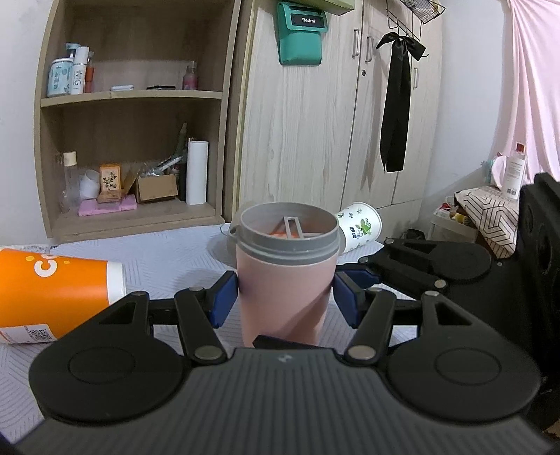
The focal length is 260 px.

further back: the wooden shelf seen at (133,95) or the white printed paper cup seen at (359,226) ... wooden shelf
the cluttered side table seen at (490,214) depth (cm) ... 52.7
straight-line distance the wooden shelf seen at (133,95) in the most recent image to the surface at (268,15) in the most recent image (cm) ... 37.9
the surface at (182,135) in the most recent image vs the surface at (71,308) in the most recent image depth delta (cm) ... 67.4
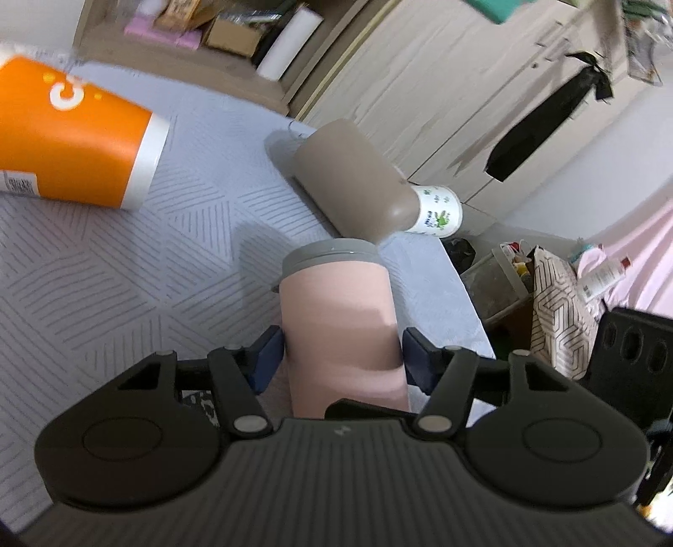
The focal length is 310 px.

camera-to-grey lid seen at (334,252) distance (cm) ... 14.9
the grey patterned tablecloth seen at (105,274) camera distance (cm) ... 13.5
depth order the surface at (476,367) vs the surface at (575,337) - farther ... surface at (575,337)
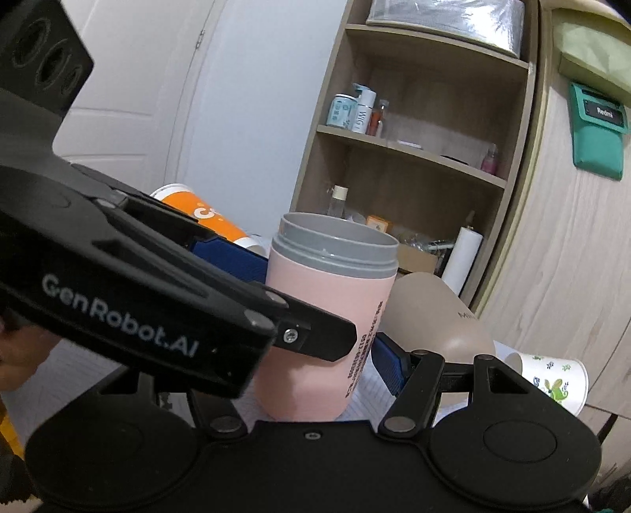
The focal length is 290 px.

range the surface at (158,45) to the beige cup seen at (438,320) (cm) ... 142.5
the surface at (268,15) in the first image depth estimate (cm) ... 50.9
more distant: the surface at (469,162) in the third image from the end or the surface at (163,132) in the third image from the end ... surface at (469,162) in the third image from the end
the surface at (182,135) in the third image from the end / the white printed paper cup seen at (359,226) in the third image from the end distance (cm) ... 69.4
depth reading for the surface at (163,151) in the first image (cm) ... 80.8
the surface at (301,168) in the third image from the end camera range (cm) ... 73.8
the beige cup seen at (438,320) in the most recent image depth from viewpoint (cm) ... 19.3
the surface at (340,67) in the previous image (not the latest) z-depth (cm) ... 52.6
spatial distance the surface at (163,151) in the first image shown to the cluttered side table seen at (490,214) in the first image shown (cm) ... 101.9
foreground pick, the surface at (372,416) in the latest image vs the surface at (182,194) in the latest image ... surface at (372,416) in the latest image
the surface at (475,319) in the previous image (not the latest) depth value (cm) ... 36.9
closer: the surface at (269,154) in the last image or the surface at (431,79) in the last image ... surface at (431,79) in the last image
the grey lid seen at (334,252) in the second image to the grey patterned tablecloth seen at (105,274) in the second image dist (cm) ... 12.6
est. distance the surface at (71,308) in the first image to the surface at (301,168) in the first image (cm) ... 67.2
